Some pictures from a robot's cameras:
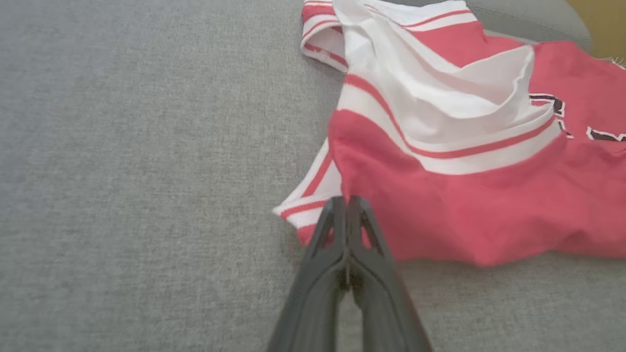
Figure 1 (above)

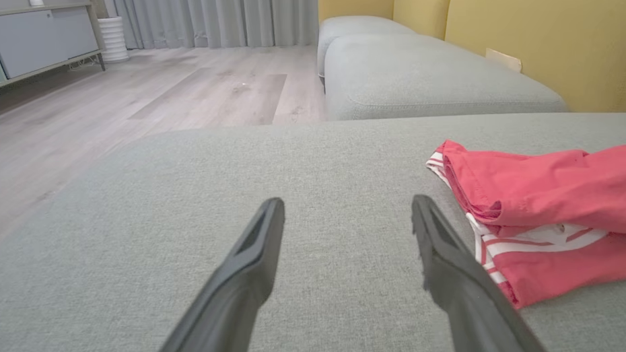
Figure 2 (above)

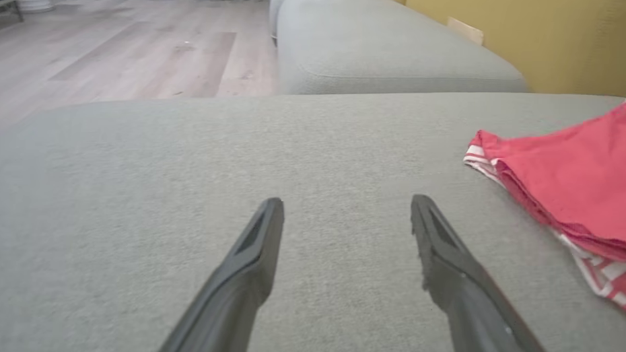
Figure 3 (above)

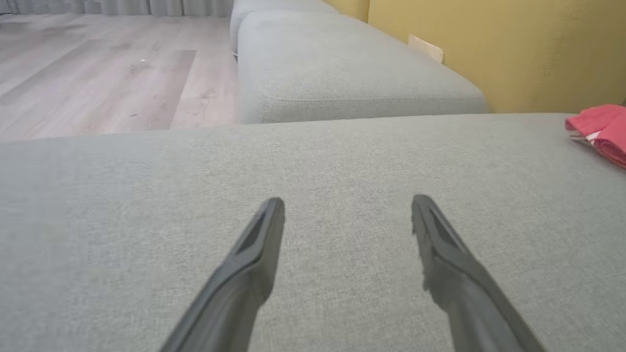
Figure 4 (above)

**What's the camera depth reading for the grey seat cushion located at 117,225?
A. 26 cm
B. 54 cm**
A

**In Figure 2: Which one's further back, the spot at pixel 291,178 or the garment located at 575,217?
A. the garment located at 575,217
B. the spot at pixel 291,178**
B

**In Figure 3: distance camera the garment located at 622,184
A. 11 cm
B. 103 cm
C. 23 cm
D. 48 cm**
C

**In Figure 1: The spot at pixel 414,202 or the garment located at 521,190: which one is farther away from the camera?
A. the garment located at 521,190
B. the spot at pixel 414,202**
A

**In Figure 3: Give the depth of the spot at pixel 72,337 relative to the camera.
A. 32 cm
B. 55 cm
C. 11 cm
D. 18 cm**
D

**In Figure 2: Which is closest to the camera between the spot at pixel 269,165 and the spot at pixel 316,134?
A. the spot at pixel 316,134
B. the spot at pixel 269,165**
B

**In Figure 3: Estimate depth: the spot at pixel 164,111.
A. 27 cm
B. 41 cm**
B

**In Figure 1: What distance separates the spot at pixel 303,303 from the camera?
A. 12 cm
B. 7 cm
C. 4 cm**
B

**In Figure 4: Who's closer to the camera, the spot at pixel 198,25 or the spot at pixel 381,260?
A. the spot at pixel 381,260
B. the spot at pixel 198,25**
A

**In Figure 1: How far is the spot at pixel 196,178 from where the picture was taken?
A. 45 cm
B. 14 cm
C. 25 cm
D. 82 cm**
B

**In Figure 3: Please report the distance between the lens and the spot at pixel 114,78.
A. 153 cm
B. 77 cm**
A

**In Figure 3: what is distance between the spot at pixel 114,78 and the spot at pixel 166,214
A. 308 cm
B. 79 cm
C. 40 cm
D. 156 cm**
D

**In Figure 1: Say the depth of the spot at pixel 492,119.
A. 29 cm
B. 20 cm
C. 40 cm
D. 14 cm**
D

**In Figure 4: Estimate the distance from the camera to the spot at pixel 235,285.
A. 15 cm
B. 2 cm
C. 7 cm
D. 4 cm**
C

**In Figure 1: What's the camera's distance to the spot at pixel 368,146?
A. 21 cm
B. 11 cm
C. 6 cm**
B

